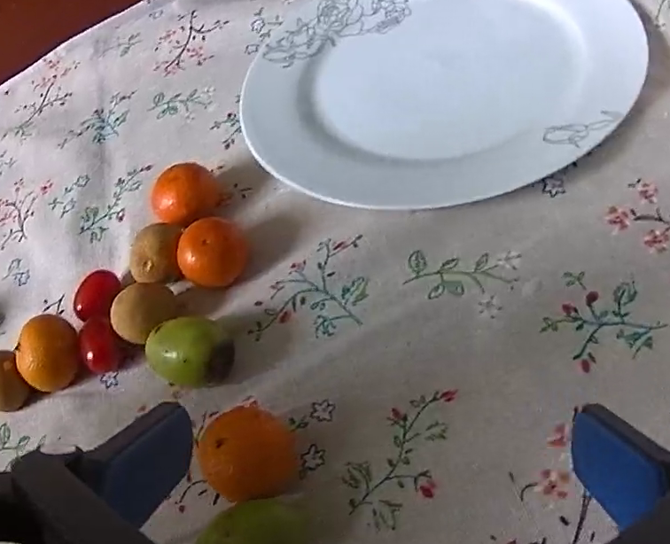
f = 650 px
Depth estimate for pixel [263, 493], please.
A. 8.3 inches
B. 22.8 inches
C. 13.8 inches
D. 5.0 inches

A.

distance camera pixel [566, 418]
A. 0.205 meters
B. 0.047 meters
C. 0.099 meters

A.

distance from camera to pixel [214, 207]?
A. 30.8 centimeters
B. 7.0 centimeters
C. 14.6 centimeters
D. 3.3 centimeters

A.

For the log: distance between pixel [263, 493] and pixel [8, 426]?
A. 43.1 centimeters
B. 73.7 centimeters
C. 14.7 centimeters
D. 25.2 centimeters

C.

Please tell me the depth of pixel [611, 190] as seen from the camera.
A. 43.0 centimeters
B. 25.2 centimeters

B.

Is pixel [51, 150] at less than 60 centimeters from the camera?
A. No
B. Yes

B.

